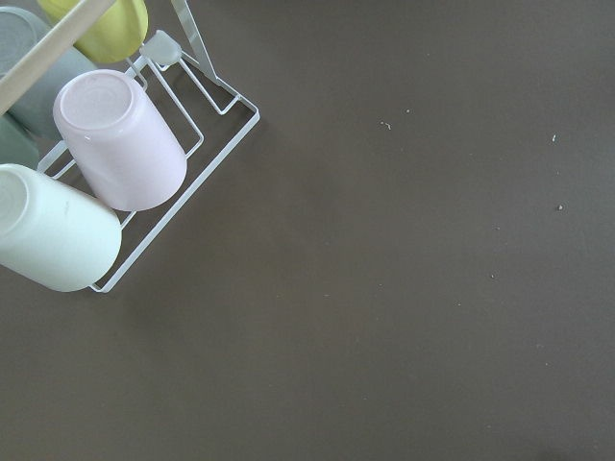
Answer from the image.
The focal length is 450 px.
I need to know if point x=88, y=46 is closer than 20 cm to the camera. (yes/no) No.
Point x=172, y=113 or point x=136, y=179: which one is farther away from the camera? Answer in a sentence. Point x=172, y=113 is further away.
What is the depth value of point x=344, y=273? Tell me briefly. 41.6 cm or so.
